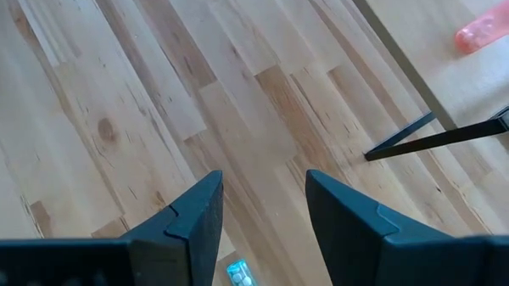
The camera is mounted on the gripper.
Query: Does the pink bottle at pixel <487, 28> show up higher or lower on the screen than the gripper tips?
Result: higher
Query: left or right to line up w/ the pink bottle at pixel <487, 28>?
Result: right
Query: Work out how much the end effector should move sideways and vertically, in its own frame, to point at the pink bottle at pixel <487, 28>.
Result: right: 7 inches and up: 2 inches
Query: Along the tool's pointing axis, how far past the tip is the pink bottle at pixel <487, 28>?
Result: 5 inches
